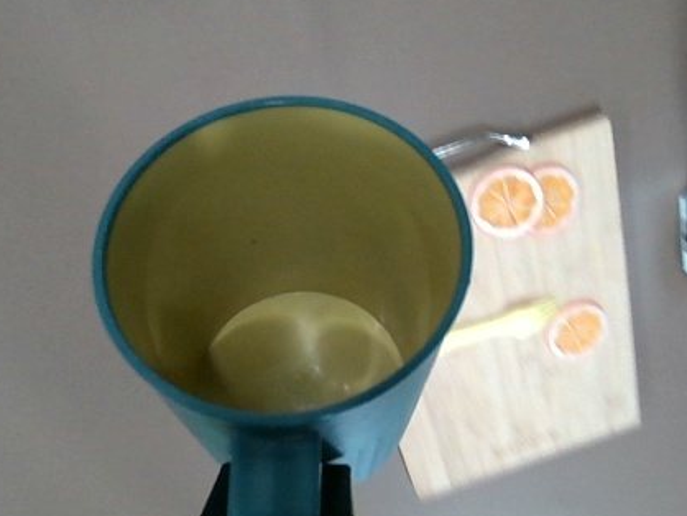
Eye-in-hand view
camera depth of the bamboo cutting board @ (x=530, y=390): 61.0 cm
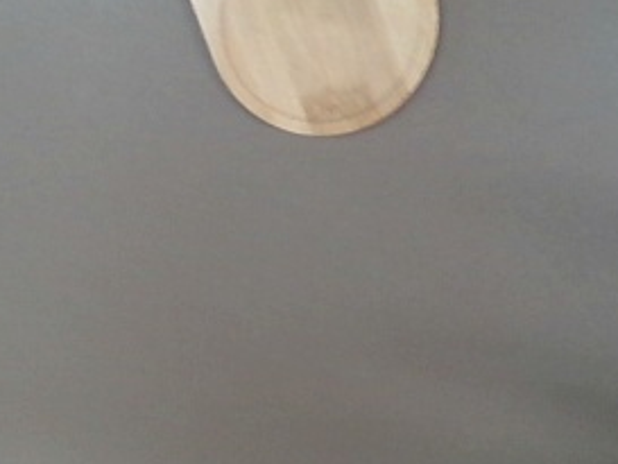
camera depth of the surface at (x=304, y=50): 52.8 cm
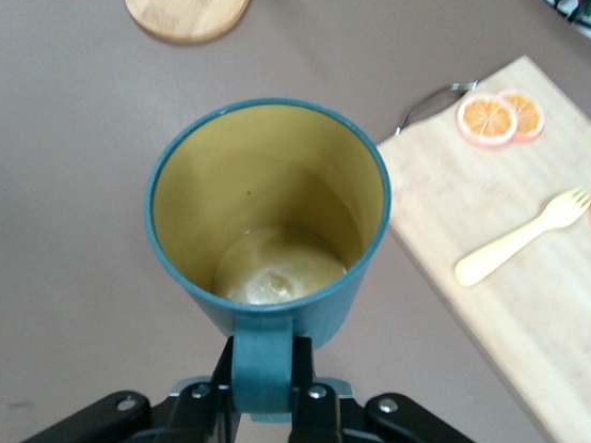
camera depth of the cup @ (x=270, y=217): 19.9 cm
